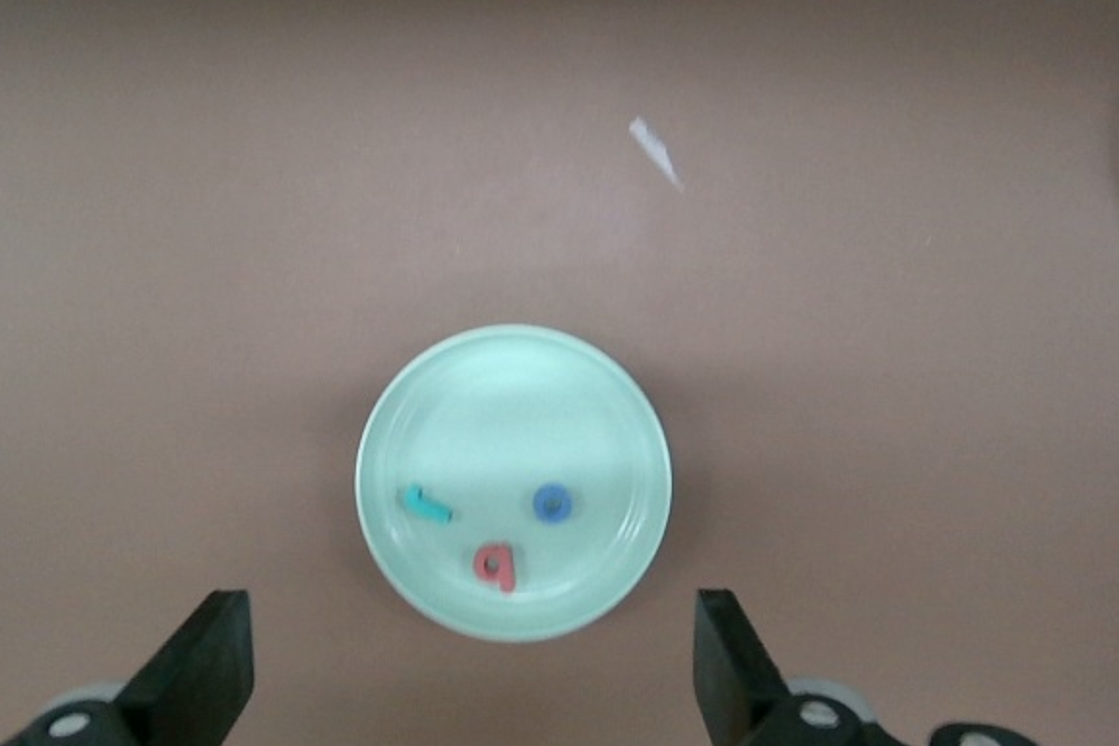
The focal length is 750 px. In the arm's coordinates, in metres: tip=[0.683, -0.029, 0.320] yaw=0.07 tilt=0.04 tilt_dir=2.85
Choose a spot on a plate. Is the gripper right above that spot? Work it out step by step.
Plate: pixel (514, 479)
Where the gripper would land: (528, 382)
Gap right in the picture ≈ -0.011 m
Gap up in the picture ≈ -0.063 m
Picture right, in the arm's axes = (cos(yaw), sin(yaw)) = (cos(0.07), sin(0.07)) = (0.998, 0.070)
Picture up, in the arm's axes = (-sin(yaw), cos(yaw)) = (-0.070, 0.998)
Move = gap right × picture right + gap up × picture up = -0.011 × (0.998, 0.070) + (-0.063) × (-0.070, 0.998) = (-0.007, -0.064) m
Target = tip + move = (0.683, -0.029) + (-0.007, -0.064) = (0.676, -0.093) m
Length of the move = √((-0.007)² + (-0.064)²) = 0.064 m
Lined up (within 0.02 m)? 0.064 ≥ 0.02, so no
